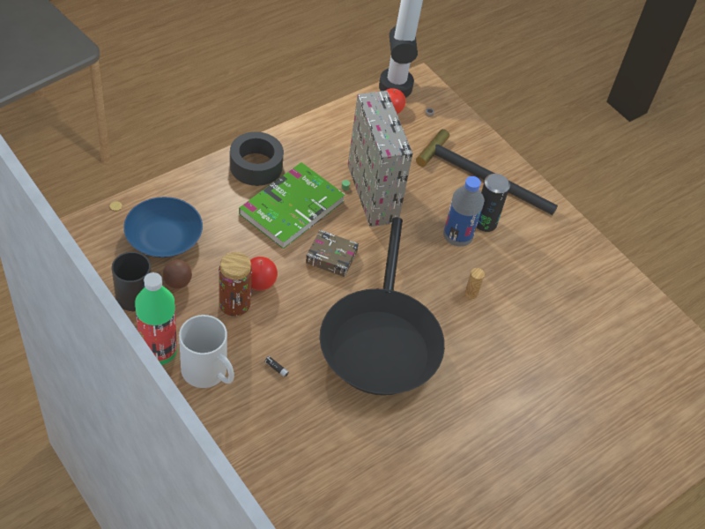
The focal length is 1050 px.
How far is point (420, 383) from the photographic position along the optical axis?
6.388ft

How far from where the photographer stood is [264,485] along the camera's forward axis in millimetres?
1841

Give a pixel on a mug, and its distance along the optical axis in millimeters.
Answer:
[204,340], 1971 millimeters

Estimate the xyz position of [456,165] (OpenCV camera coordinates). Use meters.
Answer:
(0.233, -0.221, 2.347)

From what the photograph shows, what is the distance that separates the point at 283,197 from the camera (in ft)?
7.296

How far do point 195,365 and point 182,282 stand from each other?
22.0 centimetres

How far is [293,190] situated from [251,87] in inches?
59.92

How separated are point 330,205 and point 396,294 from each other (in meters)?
0.271

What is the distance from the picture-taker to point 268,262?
2.066m

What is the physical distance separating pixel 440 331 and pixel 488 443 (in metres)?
0.234

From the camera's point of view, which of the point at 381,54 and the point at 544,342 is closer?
the point at 544,342

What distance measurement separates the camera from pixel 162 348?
192.8cm

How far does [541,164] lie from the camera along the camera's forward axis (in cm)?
358.2

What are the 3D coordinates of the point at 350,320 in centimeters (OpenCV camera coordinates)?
(-0.4, 11.0, 206.9)

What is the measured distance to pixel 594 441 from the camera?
6.435ft

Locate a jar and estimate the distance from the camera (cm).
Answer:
[234, 284], 196.3 cm

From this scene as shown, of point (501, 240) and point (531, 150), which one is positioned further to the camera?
point (531, 150)

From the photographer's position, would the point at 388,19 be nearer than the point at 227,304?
No

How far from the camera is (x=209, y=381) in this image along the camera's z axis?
6.343ft
